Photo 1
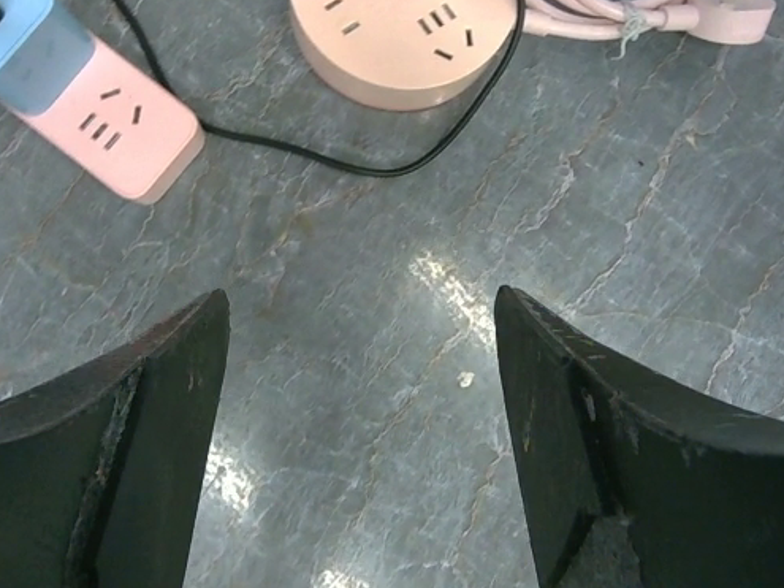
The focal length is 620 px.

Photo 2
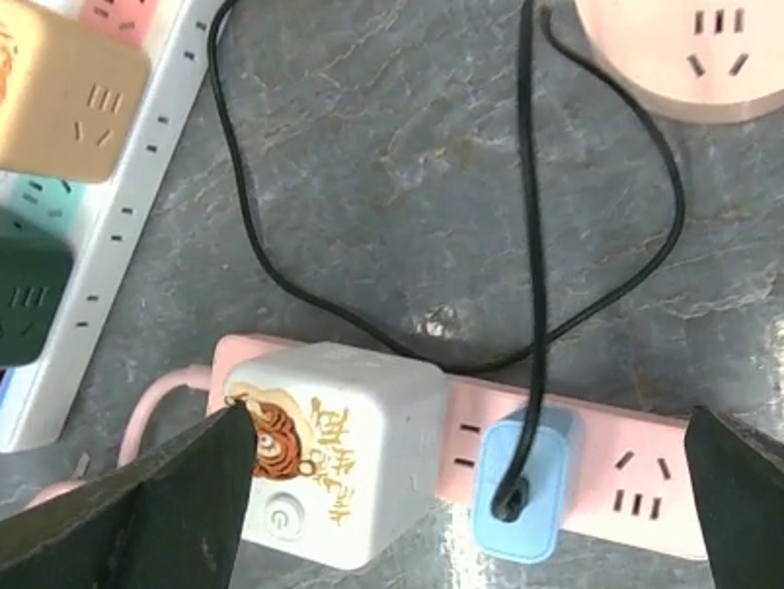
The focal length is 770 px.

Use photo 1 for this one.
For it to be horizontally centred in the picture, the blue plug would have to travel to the right.
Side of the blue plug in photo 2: right.
